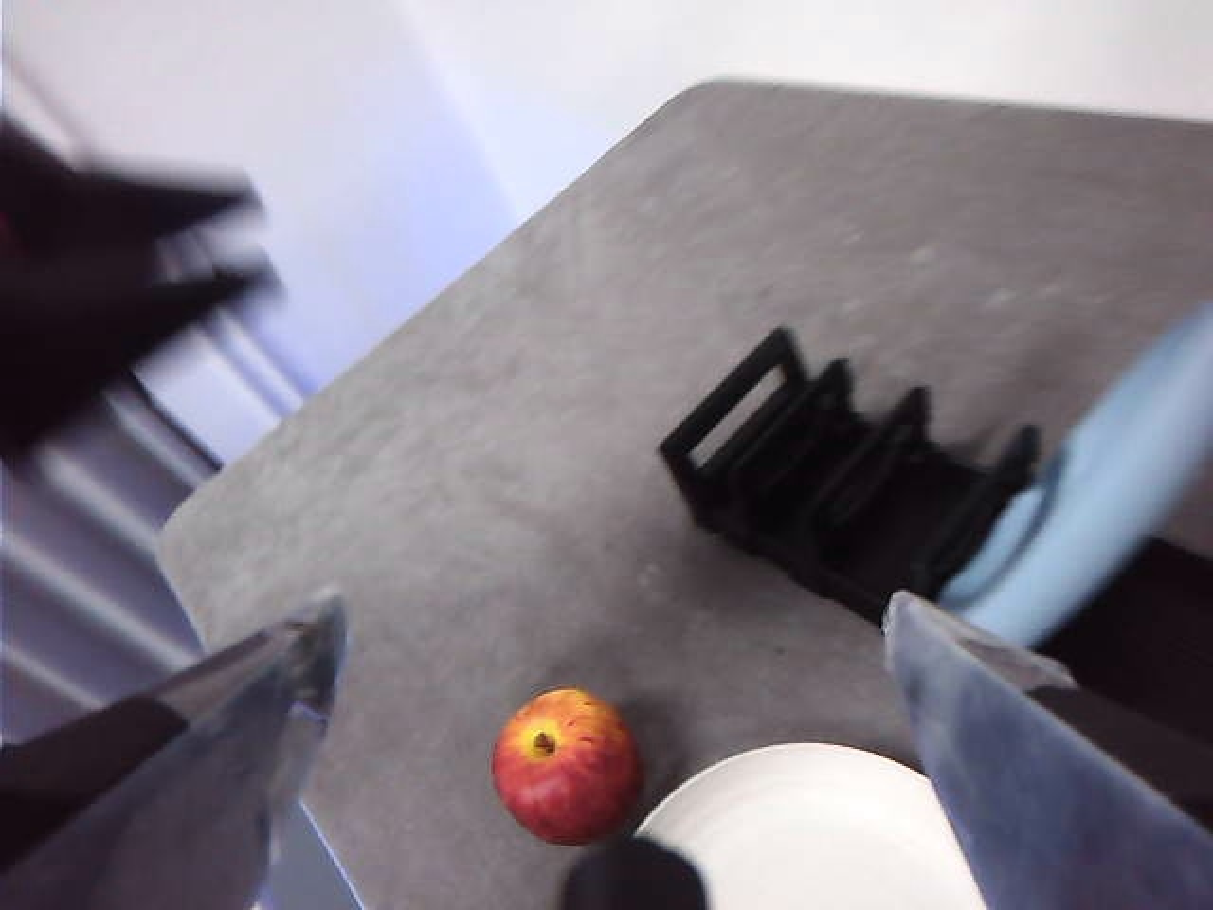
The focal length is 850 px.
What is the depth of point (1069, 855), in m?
0.090
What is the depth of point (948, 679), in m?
0.113
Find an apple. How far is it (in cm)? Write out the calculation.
Position in the image: (561, 763)
Endpoints: (514, 713), (623, 822)
Apparent span = √((623 - 514)² + (822 - 713)²) = 154 px
True span ≈ 7.7 cm
Depth = focal length × true span / apparent span = 850 × 7.7 / 154 = 42.5 cm
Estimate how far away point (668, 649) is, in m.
0.509
